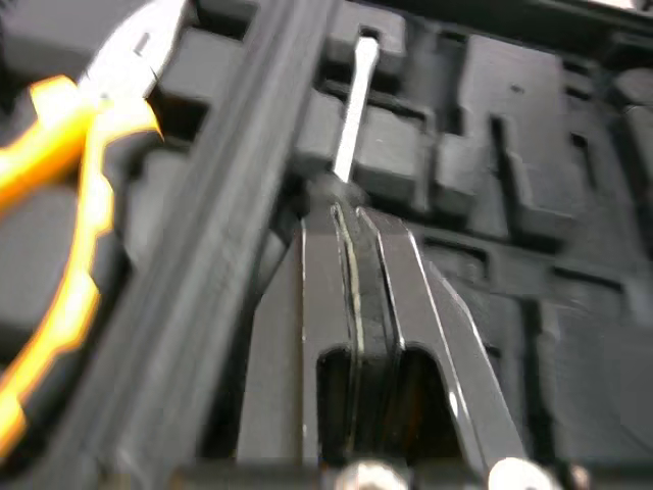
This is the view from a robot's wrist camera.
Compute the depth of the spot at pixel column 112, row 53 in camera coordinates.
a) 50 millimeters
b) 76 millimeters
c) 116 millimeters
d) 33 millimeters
c
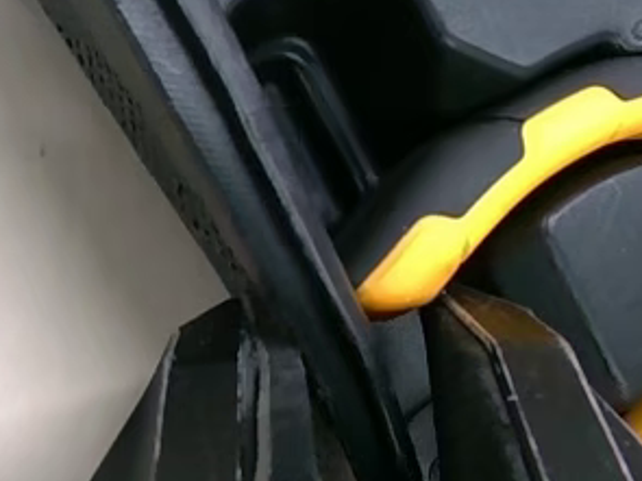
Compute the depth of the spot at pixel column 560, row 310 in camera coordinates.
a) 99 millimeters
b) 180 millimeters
a
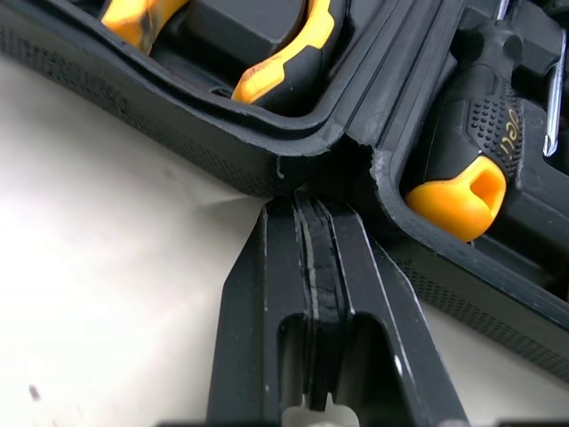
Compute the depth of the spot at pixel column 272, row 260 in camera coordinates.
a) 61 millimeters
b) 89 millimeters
a
